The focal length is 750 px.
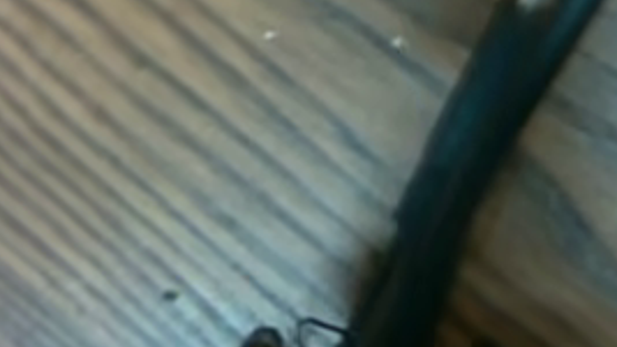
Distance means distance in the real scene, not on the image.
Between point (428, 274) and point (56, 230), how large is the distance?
0.202ft

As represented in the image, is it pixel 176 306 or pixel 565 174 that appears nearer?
pixel 565 174

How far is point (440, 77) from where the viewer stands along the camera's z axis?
107 mm

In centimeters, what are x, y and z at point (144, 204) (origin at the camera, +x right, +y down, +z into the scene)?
(-2.6, 0.5, 12.4)

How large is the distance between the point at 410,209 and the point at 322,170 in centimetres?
1.5

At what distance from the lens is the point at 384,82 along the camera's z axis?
11.0 cm

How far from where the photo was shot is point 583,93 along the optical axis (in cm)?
10.1

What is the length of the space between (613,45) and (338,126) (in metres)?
0.041

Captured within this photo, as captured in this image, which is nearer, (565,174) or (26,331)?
(565,174)

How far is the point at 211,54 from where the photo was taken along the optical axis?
0.117m

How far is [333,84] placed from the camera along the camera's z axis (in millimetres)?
112

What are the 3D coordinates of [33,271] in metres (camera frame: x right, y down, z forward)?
(-0.045, 0.016, 0.132)

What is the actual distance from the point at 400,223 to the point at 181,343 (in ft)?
0.135

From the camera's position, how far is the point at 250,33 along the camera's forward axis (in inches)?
4.52

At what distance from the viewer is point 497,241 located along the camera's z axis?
108 mm

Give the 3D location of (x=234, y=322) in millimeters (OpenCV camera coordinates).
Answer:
(-11, 23, 122)

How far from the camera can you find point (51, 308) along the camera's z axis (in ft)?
0.433

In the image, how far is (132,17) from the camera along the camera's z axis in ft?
0.394

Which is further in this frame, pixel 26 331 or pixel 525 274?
pixel 26 331

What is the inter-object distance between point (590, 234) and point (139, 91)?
0.236 ft

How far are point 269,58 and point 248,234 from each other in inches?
1.08
